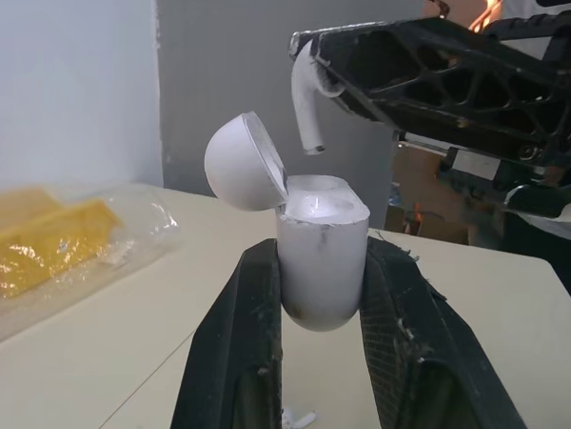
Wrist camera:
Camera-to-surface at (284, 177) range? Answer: roughly 84 mm
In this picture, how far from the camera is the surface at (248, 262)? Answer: roughly 82 mm
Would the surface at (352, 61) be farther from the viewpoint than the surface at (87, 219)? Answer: no
